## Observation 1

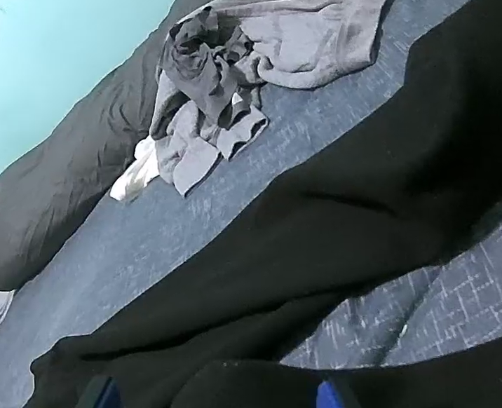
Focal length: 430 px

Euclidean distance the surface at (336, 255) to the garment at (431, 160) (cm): 7.6
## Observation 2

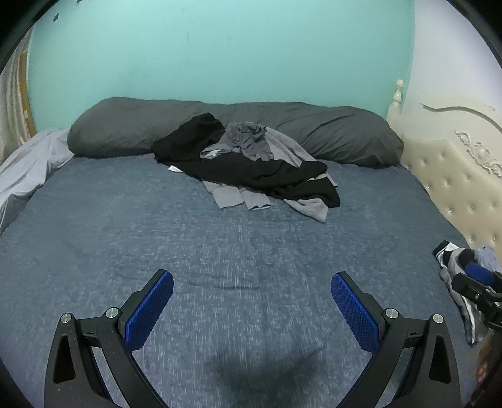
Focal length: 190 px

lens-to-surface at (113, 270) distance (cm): 32.3
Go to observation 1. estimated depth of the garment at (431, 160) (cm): 19.5
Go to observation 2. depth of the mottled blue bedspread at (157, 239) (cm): 41.0
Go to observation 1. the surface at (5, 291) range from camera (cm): 116.7
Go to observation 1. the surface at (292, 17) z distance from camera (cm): 67.6
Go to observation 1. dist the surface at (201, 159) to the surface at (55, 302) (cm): 43.7
